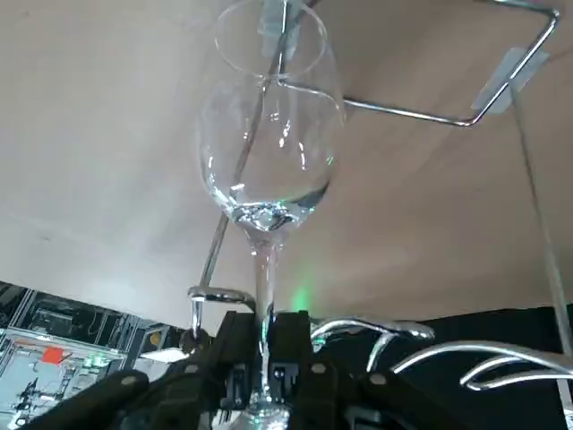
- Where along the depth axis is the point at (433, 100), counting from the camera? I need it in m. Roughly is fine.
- About 0.33 meters.
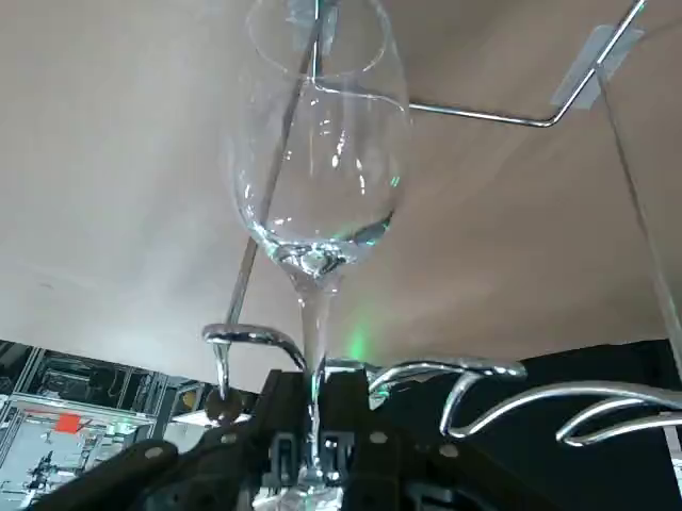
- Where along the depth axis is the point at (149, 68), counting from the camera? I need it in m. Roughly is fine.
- About 0.33 meters.
